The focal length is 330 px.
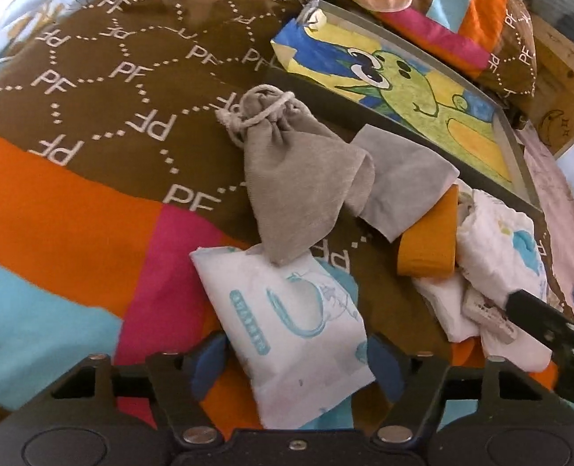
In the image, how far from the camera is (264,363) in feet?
0.46

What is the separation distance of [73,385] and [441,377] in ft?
0.35

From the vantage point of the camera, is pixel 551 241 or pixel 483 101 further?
pixel 483 101

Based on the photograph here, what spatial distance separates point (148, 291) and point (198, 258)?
0.102 feet

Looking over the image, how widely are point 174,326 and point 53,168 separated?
0.415 feet

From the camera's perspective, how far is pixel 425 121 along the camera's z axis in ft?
1.23

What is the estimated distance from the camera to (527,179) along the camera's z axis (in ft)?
1.19

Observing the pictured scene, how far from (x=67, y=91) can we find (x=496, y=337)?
0.38 meters

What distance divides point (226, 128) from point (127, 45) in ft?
0.48

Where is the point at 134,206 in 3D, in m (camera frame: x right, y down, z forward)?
(-0.089, -0.017, 0.180)

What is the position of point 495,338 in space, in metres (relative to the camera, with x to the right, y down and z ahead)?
(0.158, 0.077, 0.206)

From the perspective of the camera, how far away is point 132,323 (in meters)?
0.14

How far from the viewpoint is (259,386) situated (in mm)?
137

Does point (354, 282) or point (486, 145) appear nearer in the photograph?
point (354, 282)

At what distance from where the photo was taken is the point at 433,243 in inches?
8.56

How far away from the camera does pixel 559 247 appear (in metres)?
0.35

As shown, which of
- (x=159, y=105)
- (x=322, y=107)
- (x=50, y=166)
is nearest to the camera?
(x=50, y=166)

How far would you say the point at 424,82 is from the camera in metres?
0.43

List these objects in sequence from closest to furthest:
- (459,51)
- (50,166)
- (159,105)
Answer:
(50,166) → (159,105) → (459,51)

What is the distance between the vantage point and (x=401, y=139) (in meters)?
0.26

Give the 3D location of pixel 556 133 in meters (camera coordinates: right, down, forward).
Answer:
(0.624, -0.251, 0.565)

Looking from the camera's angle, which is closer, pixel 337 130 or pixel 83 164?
pixel 83 164

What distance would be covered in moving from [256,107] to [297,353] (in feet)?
0.55
